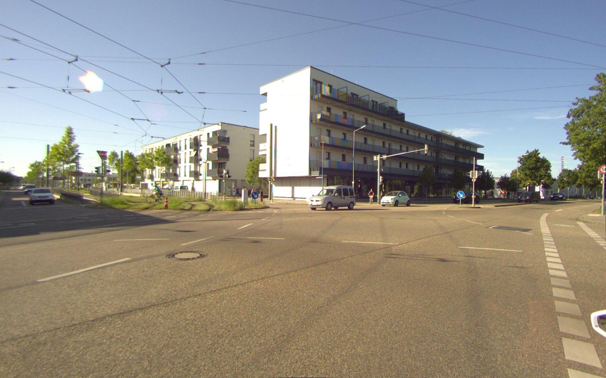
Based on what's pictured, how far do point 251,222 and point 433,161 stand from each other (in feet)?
183

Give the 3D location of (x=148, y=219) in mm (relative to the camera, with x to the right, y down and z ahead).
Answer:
(-7057, 1237, 13996)

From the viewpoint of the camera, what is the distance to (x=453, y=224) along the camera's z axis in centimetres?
1193

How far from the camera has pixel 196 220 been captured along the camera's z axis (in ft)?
44.7

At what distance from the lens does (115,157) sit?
74.8 meters

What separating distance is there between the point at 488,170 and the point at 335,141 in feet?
131

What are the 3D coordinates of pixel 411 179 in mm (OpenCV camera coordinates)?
(18533, -1934, 54361)

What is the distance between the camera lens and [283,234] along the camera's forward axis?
8648 mm

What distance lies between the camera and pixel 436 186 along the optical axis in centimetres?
7156

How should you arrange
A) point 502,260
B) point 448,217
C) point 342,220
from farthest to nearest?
point 448,217
point 342,220
point 502,260

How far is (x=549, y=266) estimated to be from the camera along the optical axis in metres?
6.10

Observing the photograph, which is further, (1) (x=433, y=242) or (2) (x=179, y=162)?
(2) (x=179, y=162)

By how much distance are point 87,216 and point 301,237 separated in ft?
39.8

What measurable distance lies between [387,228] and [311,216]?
3.73 metres

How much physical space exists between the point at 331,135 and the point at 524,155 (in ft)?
147

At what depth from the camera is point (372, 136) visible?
160ft

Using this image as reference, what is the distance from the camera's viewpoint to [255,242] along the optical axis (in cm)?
762

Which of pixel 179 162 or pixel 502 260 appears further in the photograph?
pixel 179 162

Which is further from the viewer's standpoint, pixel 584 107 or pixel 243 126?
pixel 243 126

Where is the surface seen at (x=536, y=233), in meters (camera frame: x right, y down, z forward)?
(7.64, 1.34, 10.28)

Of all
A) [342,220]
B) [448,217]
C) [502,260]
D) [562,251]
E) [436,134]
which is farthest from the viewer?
[436,134]

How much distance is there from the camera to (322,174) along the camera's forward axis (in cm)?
3936

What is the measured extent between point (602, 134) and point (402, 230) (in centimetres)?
3217
